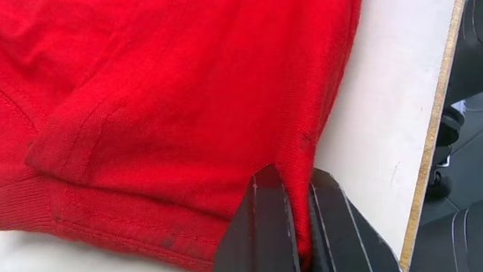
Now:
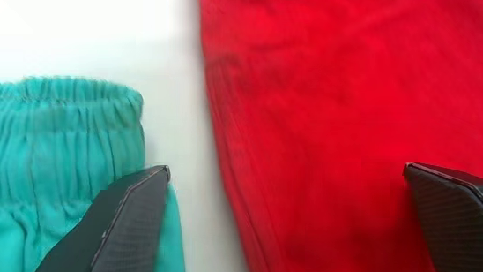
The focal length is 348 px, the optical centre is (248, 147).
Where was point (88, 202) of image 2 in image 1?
out of view
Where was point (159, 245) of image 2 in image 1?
out of view
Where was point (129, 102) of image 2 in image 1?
out of view
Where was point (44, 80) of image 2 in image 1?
out of view
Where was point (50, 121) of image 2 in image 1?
out of view
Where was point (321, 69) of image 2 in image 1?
out of view
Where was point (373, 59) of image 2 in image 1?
out of view
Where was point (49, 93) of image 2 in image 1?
out of view
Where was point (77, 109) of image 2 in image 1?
out of view
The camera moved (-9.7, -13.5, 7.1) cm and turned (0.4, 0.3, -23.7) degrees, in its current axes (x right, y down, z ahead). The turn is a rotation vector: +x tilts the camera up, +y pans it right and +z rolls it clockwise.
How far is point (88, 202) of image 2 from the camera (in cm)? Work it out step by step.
Match in image 1: out of view, so can't triangulate
Estimated depth ≈ 8.9 cm
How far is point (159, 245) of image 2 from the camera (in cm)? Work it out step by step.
Match in image 1: out of view, so can't triangulate
Estimated depth ≈ 8.7 cm
